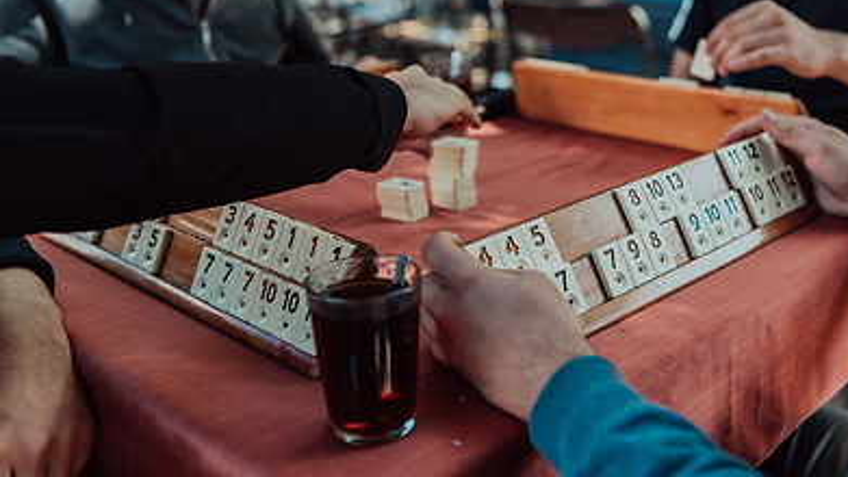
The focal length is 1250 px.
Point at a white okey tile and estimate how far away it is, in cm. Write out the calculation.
Pixel: (267, 304)
Edge pixels: (263, 330), (270, 274)
Apparent size = √((270 - 263)² + (330 - 274)²) = 56 px
Physical size ≈ 3.7 cm
Depth = focal length · physical size / apparent size = 1250 · 3.7 / 56 = 82.6 cm
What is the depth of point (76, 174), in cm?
70.2
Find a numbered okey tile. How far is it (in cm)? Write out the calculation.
Pixel: (243, 291)
Edge pixels: (237, 317), (252, 265)
Apparent size = √((252 - 237)² + (317 - 265)²) = 54 px
Physical size ≈ 3.6 cm
Depth = focal length · physical size / apparent size = 1250 · 3.6 / 54 = 83.3 cm
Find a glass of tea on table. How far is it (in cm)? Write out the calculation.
Pixel: (367, 345)
Edge pixels: (363, 256), (371, 443)
Apparent size = √((371 - 363)² + (443 - 256)²) = 187 px
Physical size ≈ 10.7 cm
Depth = focal length · physical size / apparent size = 1250 · 10.7 / 187 = 71.5 cm
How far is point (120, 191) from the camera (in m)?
0.71
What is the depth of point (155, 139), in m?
0.71
